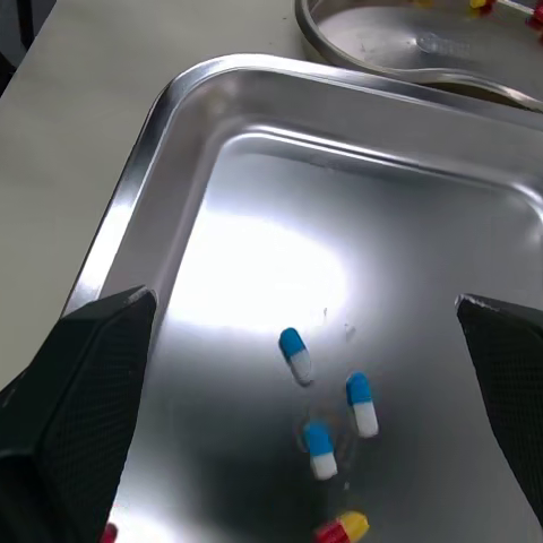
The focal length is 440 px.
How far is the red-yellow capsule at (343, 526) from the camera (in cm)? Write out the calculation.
Real span: about 1.6 cm
Edges: (321, 526), (369, 526)
Span in the image = 369 - 321 = 48 px
Depth = focal length * real span / span in the image = 440 * 1.6 / 48 = 14.7 cm
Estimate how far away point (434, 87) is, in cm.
20.8
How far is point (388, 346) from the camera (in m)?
0.177
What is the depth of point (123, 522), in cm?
14.7
